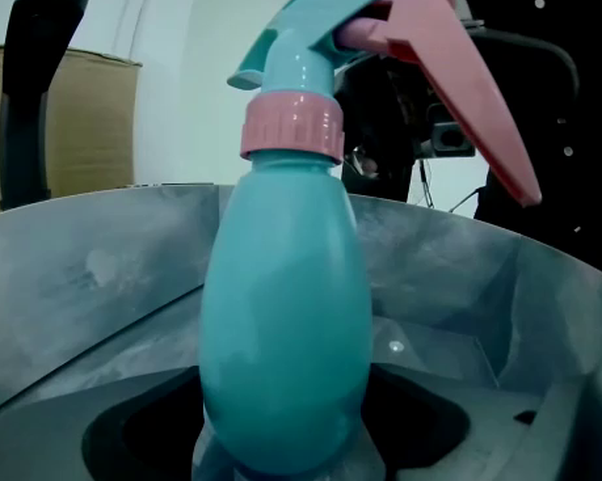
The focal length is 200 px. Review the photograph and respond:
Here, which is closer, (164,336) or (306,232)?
(306,232)

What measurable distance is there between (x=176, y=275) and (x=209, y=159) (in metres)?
0.539

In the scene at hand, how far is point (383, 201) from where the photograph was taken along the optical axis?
0.638 feet

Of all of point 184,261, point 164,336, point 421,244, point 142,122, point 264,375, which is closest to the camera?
point 264,375

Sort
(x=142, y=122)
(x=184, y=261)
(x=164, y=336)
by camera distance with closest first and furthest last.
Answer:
1. (x=164, y=336)
2. (x=184, y=261)
3. (x=142, y=122)

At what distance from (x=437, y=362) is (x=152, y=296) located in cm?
30.1

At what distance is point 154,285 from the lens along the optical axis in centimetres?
18.0

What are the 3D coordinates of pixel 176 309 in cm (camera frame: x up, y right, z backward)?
(-8.0, -14.7, -19.7)

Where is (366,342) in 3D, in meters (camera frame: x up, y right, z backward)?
(-0.034, 0.023, -0.059)

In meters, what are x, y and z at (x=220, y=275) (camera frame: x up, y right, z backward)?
(-0.010, -0.024, -0.055)

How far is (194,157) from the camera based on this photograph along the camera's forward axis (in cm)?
55.1

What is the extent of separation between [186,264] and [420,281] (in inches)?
10.77

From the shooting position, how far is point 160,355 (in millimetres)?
130

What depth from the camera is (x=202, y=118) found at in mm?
546

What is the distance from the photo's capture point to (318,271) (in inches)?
2.05

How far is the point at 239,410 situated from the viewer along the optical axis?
1.91 inches

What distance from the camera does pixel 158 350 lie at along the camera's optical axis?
0.134m

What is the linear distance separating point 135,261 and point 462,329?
364 millimetres

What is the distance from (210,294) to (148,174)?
1.337 ft

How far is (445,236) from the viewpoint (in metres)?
0.180

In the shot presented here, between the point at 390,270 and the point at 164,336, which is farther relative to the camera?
the point at 390,270

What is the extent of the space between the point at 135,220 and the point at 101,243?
3.9cm
